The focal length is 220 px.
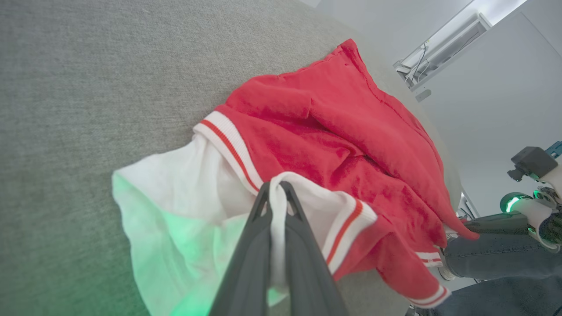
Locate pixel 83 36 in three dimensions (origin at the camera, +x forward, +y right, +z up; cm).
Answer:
(11.4, -10.8, 6.4)

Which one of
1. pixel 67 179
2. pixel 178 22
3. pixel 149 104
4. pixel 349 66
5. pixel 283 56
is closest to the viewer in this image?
pixel 67 179

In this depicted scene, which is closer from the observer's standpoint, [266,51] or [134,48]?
[134,48]

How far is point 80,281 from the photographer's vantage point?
0.075 meters

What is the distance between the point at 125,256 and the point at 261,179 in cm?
6.7

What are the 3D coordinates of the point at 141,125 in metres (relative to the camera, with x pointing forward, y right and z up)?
(0.109, -0.069, 0.014)

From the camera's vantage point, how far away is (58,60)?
102 mm

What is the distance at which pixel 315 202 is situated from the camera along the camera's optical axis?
0.100 m

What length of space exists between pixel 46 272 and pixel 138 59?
0.365 feet

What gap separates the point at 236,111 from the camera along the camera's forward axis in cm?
12.3

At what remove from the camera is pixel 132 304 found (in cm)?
8.1

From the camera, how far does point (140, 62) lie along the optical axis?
0.411 feet

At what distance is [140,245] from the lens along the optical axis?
0.087 meters

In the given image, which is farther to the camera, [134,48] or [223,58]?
[223,58]

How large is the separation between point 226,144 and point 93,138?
0.193 ft

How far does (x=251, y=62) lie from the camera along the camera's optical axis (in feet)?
0.593

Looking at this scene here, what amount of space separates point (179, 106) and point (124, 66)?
0.036 metres

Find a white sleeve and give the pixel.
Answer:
(175, 184)
